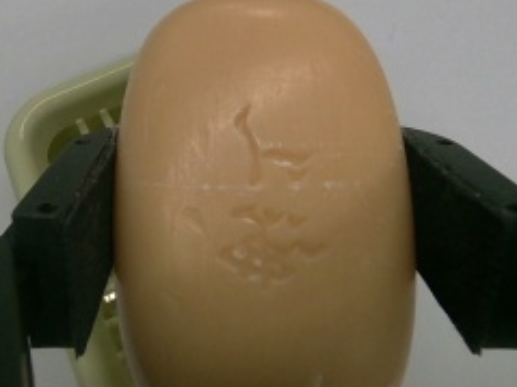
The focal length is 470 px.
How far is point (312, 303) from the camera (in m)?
0.071
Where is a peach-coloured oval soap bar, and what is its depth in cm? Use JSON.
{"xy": [267, 251], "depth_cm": 7.2}
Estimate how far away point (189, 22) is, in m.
0.088
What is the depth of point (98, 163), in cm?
8.4
